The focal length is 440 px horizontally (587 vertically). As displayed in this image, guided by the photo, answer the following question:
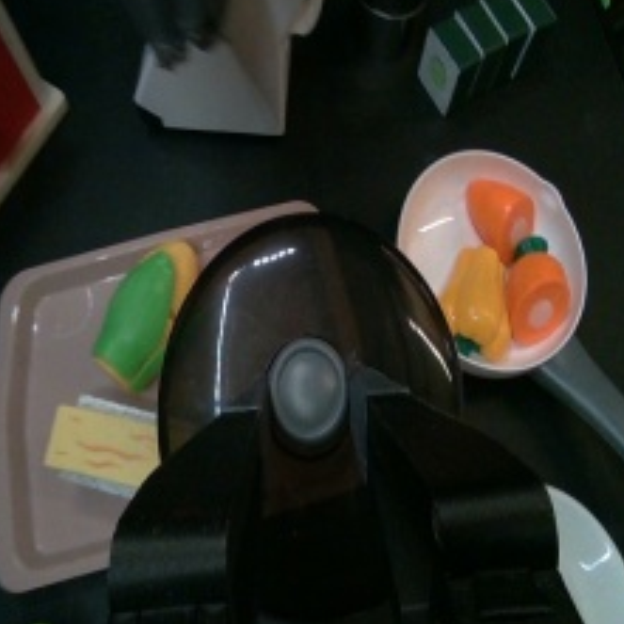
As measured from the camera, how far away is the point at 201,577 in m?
0.069

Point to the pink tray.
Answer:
[55,379]

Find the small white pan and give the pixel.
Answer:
[433, 227]

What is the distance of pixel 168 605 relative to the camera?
6.9cm

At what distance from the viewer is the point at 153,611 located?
68 millimetres

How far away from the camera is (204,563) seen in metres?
0.069

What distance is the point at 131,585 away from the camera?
0.068 m

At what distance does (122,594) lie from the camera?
0.224 feet
